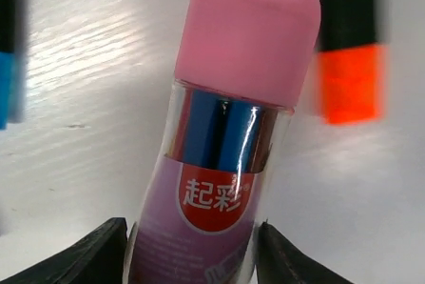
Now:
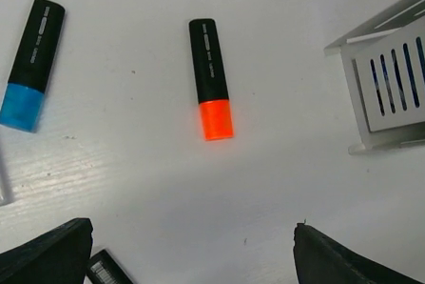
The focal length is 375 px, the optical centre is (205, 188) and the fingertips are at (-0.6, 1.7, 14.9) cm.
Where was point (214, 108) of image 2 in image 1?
[349, 64]
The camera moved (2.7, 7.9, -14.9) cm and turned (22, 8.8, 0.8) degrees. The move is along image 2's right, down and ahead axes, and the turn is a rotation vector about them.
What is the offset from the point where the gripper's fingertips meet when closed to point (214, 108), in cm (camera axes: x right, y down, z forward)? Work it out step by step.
Match in image 1: (349, 64)
Lens distortion: small
With the camera's turn undone = (349, 64) rotated by (-22, -8.8, -0.8) degrees = (280, 213)
Shift in y = 213 - 108 = 105 px
Pixels from centre = 213 - 188 = 25 px
Depth = (focal length * move down - pixels from centre * move ahead) / shift = (375 * 7.9 - 25 * (-14.9)) / 105 = (2962.5 - (-372.5)) / 105 = 3335 / 105 = 31.8 cm
Right of the camera = (x - centre x) * depth / focal length = (214 - 205) * 31.8 / 375 = 0.8 cm
Down from the camera = (y - centre y) * depth / focal length = (108 - 188) * 31.8 / 375 = -6.8 cm
From the fingertips = (right, down, depth) - fingertips = (0.8, -6.8, 31.8) - (-0.6, 1.7, 14.9) = (1.4, -8.5, 16.9) cm
Between the fingers? no
